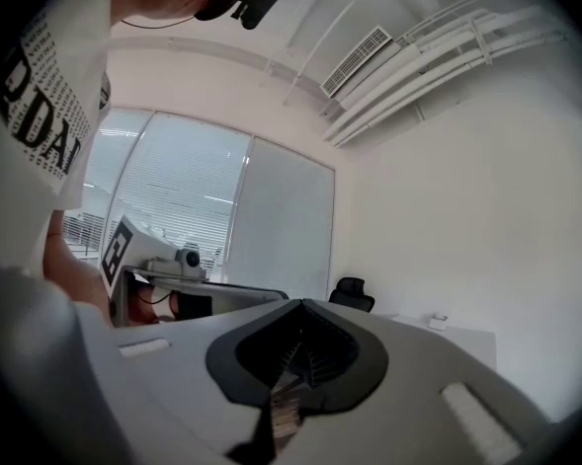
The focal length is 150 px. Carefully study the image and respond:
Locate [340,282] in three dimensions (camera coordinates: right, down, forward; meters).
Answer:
(0.535, 0.556, 1.540)

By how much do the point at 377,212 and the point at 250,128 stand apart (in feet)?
5.394

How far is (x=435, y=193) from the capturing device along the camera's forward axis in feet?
3.022

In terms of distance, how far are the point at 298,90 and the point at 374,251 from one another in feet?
7.865

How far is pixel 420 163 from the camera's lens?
1.043 metres

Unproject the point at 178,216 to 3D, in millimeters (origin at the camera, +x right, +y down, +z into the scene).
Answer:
(-924, -122, 1071)

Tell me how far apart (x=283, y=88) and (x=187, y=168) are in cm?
166.0

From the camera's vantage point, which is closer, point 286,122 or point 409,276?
point 409,276

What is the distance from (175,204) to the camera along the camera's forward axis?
3.484 ft

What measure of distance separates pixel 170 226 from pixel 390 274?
2.000 m

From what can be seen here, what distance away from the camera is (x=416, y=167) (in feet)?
3.551

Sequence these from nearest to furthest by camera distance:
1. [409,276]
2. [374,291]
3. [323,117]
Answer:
[409,276] < [374,291] < [323,117]

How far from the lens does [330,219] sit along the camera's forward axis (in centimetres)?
165.8

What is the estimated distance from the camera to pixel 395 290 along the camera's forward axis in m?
1.160

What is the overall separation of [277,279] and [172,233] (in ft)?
3.243

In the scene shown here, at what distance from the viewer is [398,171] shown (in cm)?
126.7

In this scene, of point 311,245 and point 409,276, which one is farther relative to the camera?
point 311,245

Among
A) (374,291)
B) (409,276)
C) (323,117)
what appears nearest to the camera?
(409,276)

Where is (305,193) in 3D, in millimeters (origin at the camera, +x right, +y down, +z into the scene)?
(156, -422, 1551)

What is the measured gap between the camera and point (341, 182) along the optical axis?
177.4 cm

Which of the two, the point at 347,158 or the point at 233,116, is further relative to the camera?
the point at 347,158

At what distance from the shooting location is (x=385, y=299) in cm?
123.7

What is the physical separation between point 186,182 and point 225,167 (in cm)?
37.0
